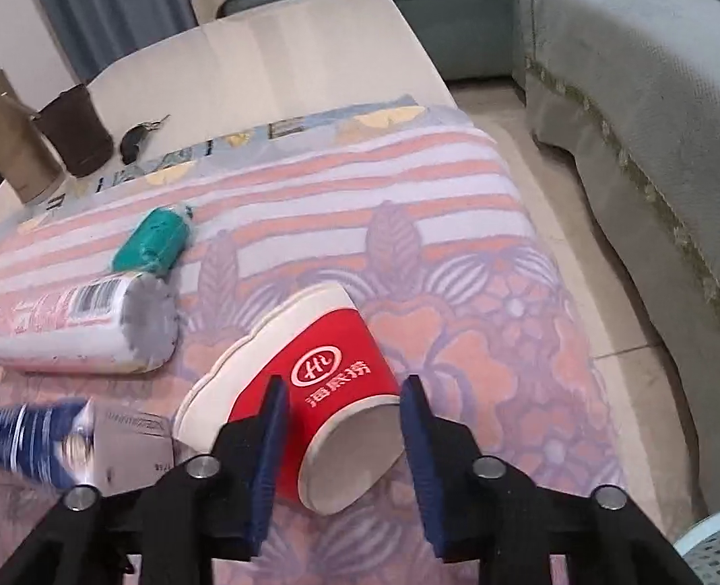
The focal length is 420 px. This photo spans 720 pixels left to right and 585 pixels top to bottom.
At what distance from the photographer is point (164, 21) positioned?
1618mm

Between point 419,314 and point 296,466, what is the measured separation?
92mm

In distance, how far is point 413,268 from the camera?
20.0cm

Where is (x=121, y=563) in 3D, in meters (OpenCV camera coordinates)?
(-0.047, 0.054, 0.059)

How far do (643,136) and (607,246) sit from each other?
258mm

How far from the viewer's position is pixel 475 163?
24.5 centimetres

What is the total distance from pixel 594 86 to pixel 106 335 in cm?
74.1

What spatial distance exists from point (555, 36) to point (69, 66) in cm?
209.5

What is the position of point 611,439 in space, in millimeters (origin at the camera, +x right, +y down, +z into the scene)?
(101, 59, 136)

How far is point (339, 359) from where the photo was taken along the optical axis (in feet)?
0.453

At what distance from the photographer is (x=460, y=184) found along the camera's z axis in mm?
234

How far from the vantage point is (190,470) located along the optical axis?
0.074 meters

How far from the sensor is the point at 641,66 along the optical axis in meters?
0.405

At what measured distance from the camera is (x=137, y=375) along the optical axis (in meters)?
0.198

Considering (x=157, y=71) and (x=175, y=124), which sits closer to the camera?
(x=175, y=124)

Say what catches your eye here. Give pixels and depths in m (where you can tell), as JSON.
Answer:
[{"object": "low cream table", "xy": [295, 48], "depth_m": 0.482}, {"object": "long grey-blue fabric sofa", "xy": [705, 136]}, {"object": "pink-striped floral cloth", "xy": [435, 229], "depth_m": 0.213}]

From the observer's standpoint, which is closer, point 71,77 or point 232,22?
point 232,22

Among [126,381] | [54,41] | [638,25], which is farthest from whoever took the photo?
[54,41]
